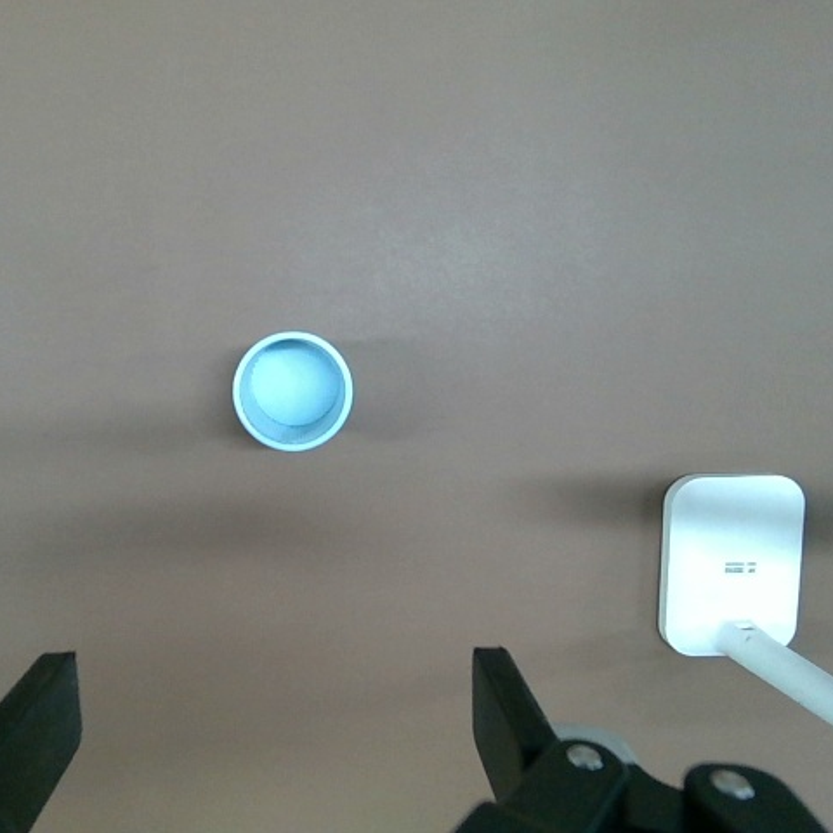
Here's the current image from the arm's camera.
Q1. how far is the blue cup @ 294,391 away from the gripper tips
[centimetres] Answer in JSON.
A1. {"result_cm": 44.0}

